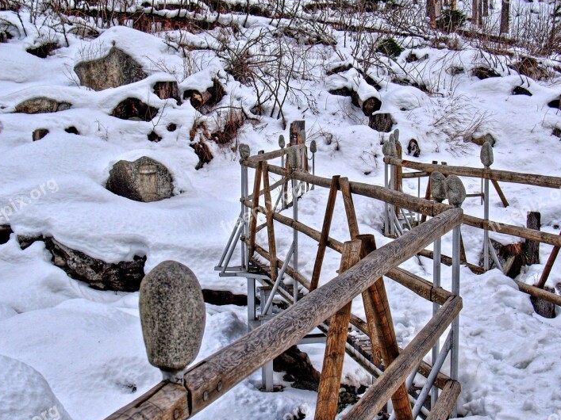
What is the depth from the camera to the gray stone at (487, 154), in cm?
488.7
